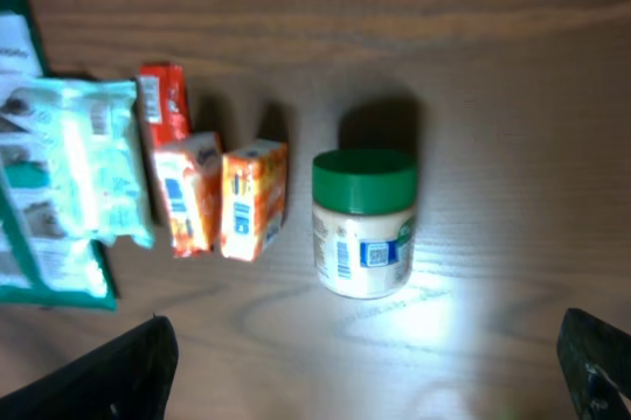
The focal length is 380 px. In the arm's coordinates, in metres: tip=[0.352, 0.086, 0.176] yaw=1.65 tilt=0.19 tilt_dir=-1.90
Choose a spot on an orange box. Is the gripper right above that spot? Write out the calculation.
Orange box: at (255, 165)
Going straight down, the gripper lands at: (400, 191)
Gap right in the image ~ -0.092 m
Gap up in the image ~ 0.008 m
Image right, in the arm's axes = (cos(yaw), sin(yaw)) = (cos(1.65), sin(1.65)) = (-0.079, 0.997)
Image up, in the arm's axes = (-sin(yaw), cos(yaw)) = (-0.997, -0.079)
Move = gap right * image right + gap up * image up = -0.092 * (-0.079, 0.997) + 0.008 * (-0.997, -0.079) = (-0.001, -0.092) m
Target = tip + move = (0.352, 0.086) + (-0.001, -0.092) = (0.351, -0.006) m
Length of the move = sqrt((-0.001)**2 + (-0.092)**2) = 0.092 m
Lined up (within 0.02 m)? 0.092 >= 0.02, so no
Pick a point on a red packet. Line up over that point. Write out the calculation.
Red packet: at (161, 76)
Going straight down, the gripper lands at: (400, 191)
Gap right in the image ~ -0.179 m
Gap up in the image ~ 0.060 m
Image right, in the arm's axes = (cos(yaw), sin(yaw)) = (cos(1.65), sin(1.65)) = (-0.079, 0.997)
Image up, in the arm's axes = (-sin(yaw), cos(yaw)) = (-0.997, -0.079)
Move = gap right * image right + gap up * image up = -0.179 * (-0.079, 0.997) + 0.060 * (-0.997, -0.079) = (-0.046, -0.183) m
Target = tip + move = (0.352, 0.086) + (-0.046, -0.183) = (0.306, -0.097) m
Length of the move = sqrt((-0.046)**2 + (-0.183)**2) = 0.189 m
Lined up to begin with (within 0.02 m)? 0.189 >= 0.02, so no
